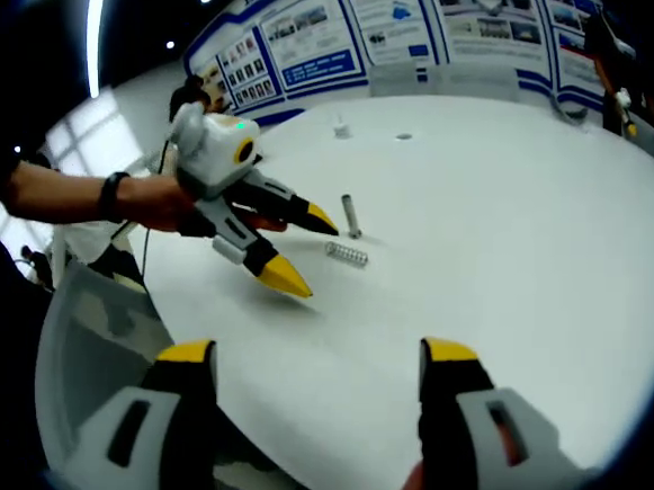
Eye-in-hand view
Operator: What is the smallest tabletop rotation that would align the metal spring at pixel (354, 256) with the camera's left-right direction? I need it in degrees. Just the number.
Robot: 34
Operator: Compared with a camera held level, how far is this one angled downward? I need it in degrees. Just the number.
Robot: 41
